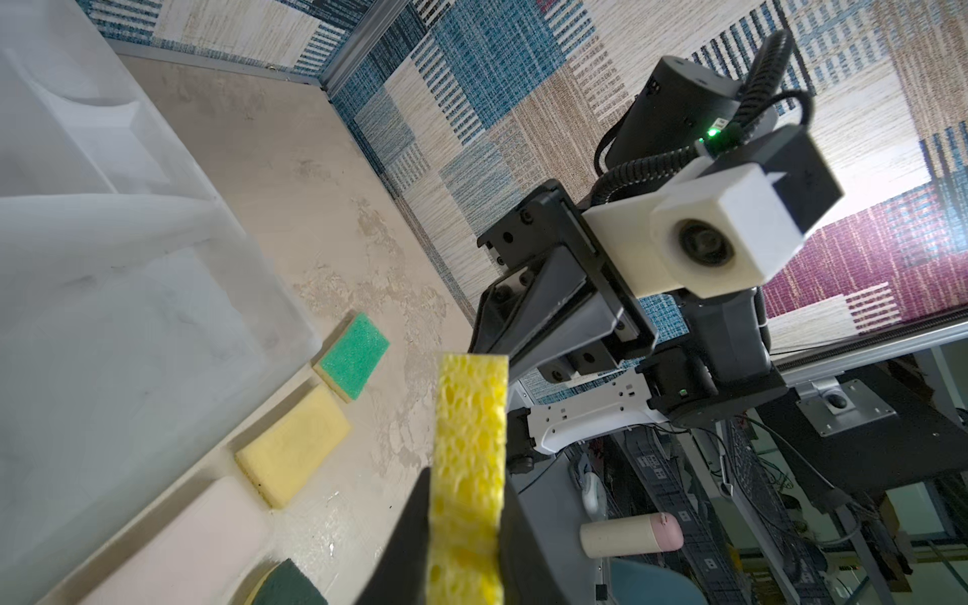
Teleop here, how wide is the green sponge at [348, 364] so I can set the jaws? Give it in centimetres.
Approx. 6.6 cm
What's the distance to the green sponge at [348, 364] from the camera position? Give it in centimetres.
Approx. 48.2 cm
